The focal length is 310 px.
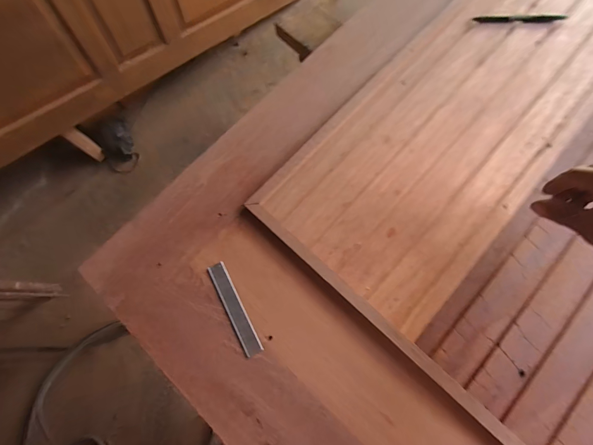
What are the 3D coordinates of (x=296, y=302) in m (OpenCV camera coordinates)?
(0.000, 0.100, 0.383)

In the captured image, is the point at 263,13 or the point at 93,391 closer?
the point at 93,391

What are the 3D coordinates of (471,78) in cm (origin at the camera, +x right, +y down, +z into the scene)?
(27.1, -22.3, 47.3)

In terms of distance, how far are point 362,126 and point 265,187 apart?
17.1 centimetres

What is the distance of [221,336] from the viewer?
0.374 m

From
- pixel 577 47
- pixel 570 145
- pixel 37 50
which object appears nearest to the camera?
pixel 570 145

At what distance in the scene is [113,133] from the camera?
134.3 centimetres

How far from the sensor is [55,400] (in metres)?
1.071

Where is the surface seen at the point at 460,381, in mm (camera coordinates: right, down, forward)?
(191, 185, 356)

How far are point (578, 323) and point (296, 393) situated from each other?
1.153 feet

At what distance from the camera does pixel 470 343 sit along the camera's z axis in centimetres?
36.8

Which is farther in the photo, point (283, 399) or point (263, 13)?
point (263, 13)

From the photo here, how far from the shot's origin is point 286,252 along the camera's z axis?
0.393 meters

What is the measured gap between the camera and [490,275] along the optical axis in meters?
0.389

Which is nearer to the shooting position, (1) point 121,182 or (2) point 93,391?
(2) point 93,391

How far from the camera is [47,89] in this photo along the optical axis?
3.712 ft

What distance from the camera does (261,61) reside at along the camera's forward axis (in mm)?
1571

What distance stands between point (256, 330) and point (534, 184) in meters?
0.419

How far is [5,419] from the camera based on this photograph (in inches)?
45.35

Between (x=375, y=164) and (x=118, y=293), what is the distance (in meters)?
0.384

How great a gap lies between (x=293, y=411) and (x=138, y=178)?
1343mm

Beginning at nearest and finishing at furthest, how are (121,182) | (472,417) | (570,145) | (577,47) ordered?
1. (472,417)
2. (570,145)
3. (577,47)
4. (121,182)

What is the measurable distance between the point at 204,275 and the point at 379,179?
0.888ft
